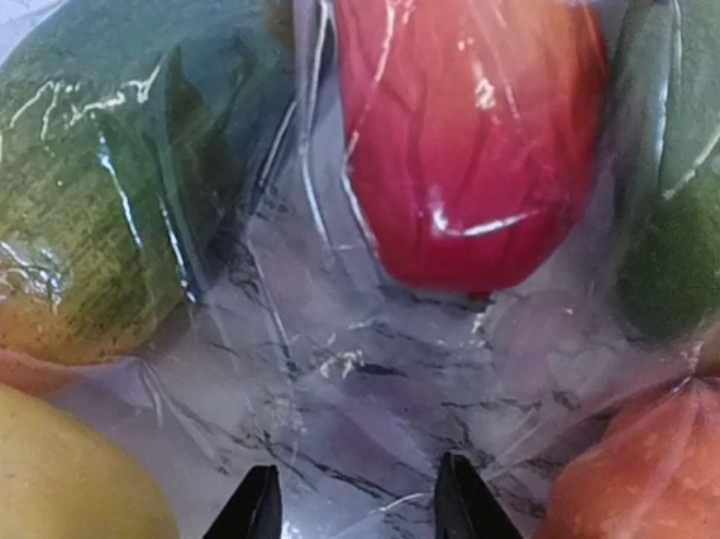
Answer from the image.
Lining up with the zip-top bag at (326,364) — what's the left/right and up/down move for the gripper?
Left: 7 mm / up: 6 mm
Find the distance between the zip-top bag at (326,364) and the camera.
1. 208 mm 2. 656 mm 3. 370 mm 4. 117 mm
4. 117 mm
